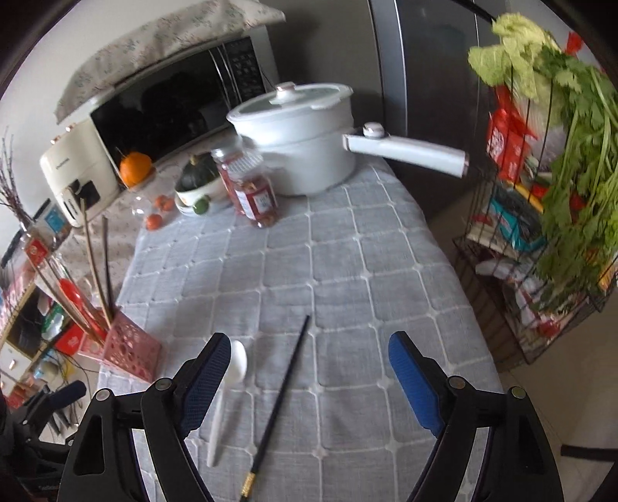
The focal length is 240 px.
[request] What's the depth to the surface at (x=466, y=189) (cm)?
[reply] Somewhere near 76.9 cm.
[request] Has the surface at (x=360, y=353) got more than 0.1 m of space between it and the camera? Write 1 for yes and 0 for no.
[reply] 1
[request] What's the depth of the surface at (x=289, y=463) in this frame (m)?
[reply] It's about 0.178 m away.
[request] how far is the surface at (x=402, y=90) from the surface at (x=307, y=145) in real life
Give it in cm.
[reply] Best guess: 26.7 cm.
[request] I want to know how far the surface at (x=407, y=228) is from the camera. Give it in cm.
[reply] The depth is 33.4 cm.
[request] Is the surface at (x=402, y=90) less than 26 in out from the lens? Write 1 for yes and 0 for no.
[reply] 1
